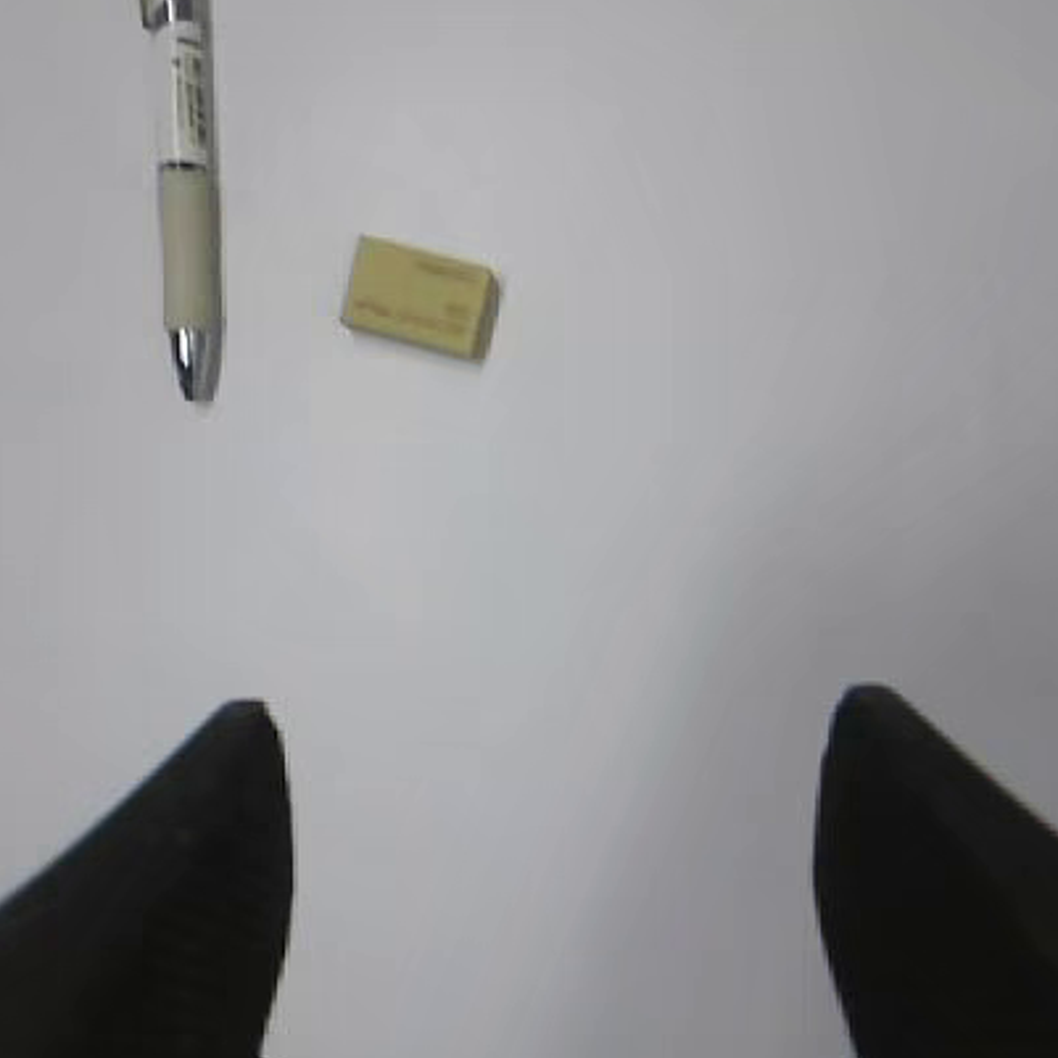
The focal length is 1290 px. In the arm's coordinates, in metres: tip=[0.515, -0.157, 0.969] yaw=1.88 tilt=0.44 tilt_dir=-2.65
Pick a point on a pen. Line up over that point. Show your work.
Pen: at (186, 201)
Going straight down, the gripper lands at: (610, 635)
Error right in the image ≈ -0.097 m
Error up in the image ≈ 0.101 m
Image right, in the arm's axes = (cos(yaw), sin(yaw)) = (cos(1.88), sin(1.88)) = (-0.304, 0.953)
Image up, in the arm's axes = (-sin(yaw), cos(yaw)) = (-0.953, -0.304)
Move = error right × image right + error up × image up = -0.097 × (-0.304, 0.953) + 0.101 × (-0.953, -0.304) = (-0.067, -0.123) m
Target = tip + move = (0.515, -0.157) + (-0.067, -0.123) = (0.448, -0.280) m
Distance to move = √((-0.067)² + (-0.123)²) = 0.140 m
Lined up already (within 0.02 m)? 0.140 ≥ 0.02, so no
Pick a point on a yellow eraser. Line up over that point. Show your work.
Yellow eraser: at (410, 294)
Going straight down, the gripper lands at: (610, 635)
Error right in the image ≈ -0.045 m
Error up in the image ≈ 0.079 m
Image right, in the arm's axes = (cos(yaw), sin(yaw)) = (cos(1.88), sin(1.88)) = (-0.304, 0.953)
Image up, in the arm's axes = (-sin(yaw), cos(yaw)) = (-0.953, -0.304)
Move = error right × image right + error up × image up = -0.045 × (-0.304, 0.953) + 0.079 × (-0.953, -0.304) = (-0.062, -0.067) m
Target = tip + move = (0.515, -0.157) + (-0.062, -0.067) = (0.453, -0.224) m
Distance to move = √((-0.062)² + (-0.067)²) = 0.091 m
Lined up already (within 0.02 m)? 0.091 ≥ 0.02, so no
